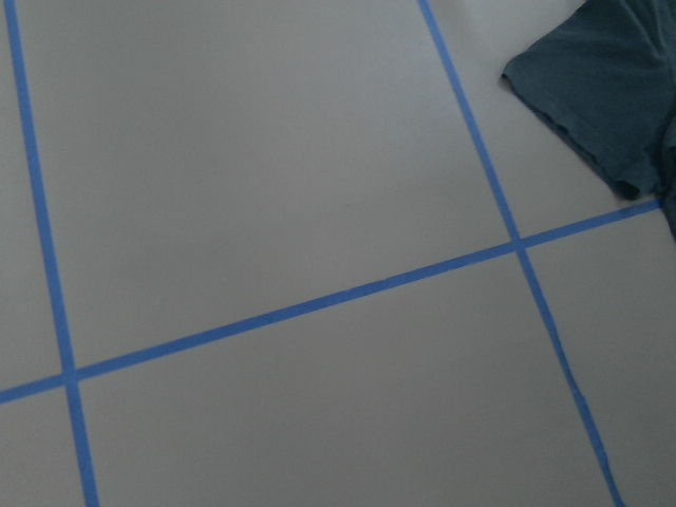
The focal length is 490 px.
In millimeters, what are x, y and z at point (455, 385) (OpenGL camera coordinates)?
(101, -111, -423)

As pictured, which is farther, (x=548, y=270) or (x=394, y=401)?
(x=548, y=270)

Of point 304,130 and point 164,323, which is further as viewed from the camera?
point 304,130

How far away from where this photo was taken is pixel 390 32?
19.87 inches

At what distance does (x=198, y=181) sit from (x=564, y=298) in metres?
0.352

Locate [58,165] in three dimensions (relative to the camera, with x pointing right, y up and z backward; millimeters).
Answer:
(-248, 81, -435)

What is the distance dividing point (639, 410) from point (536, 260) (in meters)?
0.158

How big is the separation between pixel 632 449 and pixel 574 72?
371 millimetres

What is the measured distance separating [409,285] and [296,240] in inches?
4.30

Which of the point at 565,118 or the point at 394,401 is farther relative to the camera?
the point at 565,118

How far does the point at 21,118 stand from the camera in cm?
44.2

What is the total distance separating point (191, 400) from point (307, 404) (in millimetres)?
94

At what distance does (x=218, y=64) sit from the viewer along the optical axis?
475 millimetres

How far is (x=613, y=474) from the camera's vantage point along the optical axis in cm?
41.7

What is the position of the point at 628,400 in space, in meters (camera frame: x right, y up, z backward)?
(0.258, -0.128, -0.435)

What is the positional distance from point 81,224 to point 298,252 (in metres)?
0.188

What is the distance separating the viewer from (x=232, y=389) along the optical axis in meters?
0.404

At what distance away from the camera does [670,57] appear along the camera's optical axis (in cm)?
52.8

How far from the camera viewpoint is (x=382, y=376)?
41.8cm

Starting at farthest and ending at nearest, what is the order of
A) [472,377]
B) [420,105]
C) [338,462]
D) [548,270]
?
[420,105] → [548,270] → [472,377] → [338,462]

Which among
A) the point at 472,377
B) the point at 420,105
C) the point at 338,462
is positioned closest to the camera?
the point at 338,462

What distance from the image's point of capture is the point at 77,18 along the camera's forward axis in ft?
1.551

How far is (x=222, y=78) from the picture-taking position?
0.472m
